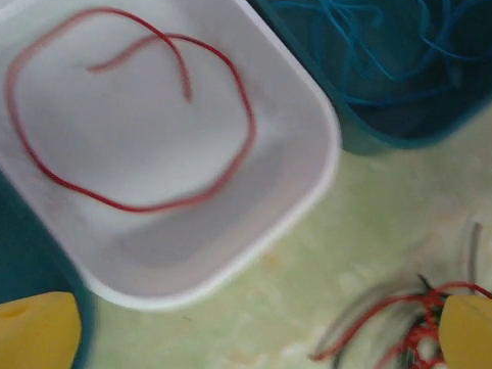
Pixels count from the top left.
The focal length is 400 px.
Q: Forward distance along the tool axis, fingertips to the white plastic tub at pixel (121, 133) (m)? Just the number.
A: 0.176
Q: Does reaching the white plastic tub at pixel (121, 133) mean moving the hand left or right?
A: left
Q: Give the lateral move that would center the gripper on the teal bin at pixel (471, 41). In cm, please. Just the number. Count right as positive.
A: 16.3
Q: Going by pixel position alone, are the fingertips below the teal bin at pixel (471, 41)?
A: yes
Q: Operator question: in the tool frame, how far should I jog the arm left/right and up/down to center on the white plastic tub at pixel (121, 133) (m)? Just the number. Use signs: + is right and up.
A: -0.094, -0.041
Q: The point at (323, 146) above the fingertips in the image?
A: yes
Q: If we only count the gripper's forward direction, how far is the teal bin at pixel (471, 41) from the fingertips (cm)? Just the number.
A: 25.1
